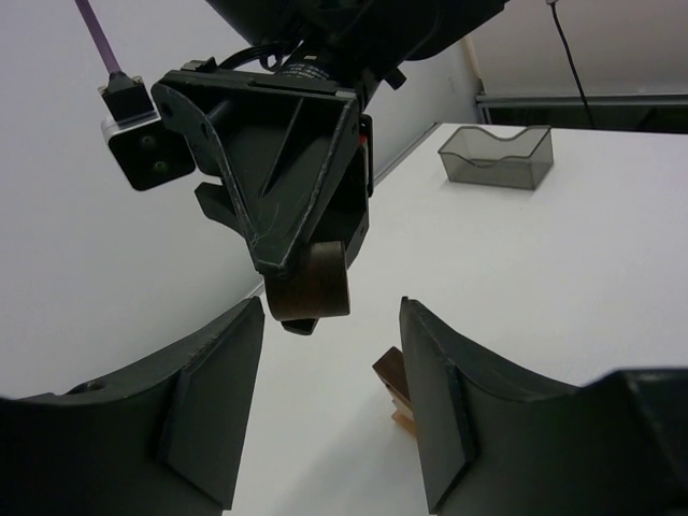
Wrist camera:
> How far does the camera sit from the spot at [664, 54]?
Estimated at 73.1 cm.
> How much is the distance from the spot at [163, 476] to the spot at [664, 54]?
96.6 cm
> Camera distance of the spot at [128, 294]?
That's 67.1 cm.
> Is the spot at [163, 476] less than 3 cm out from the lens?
No
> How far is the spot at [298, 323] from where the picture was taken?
The camera is 17.4 cm from the spot at [298, 323].
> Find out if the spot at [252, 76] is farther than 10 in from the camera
No
